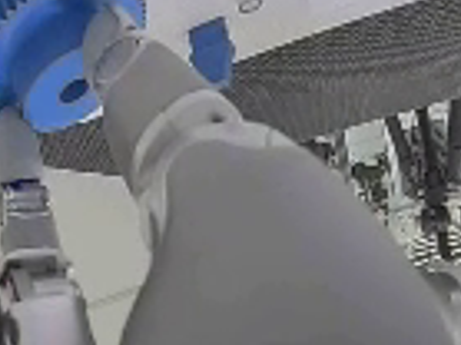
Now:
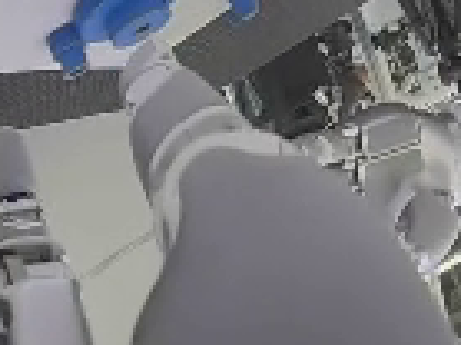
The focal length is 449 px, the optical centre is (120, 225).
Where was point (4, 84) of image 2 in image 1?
out of view
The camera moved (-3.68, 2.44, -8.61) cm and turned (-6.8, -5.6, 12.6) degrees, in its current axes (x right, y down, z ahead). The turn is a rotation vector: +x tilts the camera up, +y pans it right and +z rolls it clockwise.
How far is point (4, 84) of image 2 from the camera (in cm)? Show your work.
Same point in image 1: out of view, so can't triangulate
Depth by eye: about 29.3 cm
